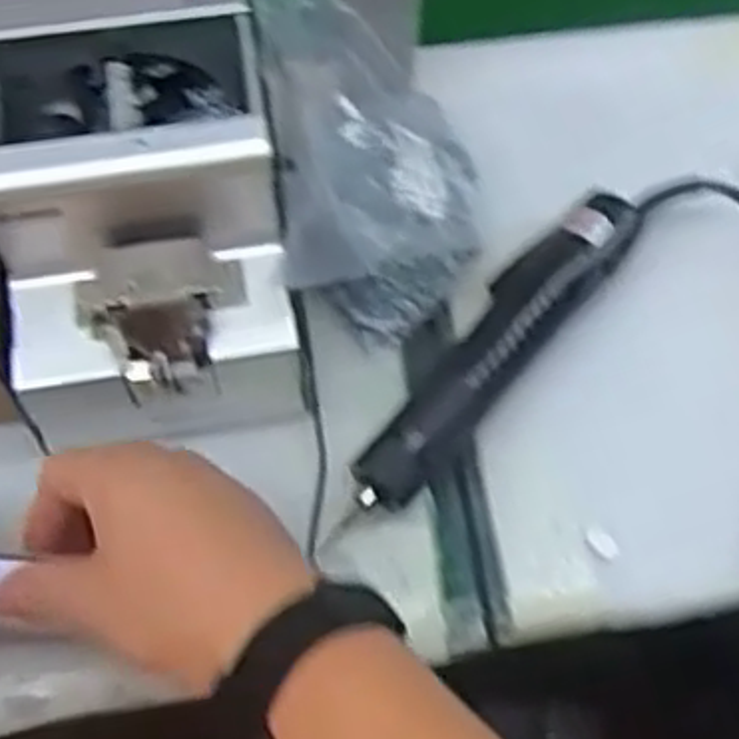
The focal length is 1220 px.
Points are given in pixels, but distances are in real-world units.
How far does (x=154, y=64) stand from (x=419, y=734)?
32.0cm

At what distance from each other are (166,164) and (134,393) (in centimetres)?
11.0

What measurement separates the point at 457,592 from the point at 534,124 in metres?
0.28

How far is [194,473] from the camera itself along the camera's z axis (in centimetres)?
50.7

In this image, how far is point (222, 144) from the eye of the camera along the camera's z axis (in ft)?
1.65

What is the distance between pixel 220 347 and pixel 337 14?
17.3 centimetres

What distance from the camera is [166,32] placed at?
21.10 inches

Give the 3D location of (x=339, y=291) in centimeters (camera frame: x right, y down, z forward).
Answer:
(-1.5, -4.1, 62.3)

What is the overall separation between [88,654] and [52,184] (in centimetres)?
21.0

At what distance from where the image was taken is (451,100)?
0.70 metres

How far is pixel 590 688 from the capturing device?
0.66 metres

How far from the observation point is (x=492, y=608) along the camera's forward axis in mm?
573

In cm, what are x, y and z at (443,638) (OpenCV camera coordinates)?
(3.4, 11.9, 56.9)

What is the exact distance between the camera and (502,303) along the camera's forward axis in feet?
1.99

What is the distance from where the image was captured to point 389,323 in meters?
0.61

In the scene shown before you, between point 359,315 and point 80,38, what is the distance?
18.8 centimetres

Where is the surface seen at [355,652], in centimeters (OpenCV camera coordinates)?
(-0.4, 9.4, 42.8)

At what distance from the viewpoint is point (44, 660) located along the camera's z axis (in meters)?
0.56
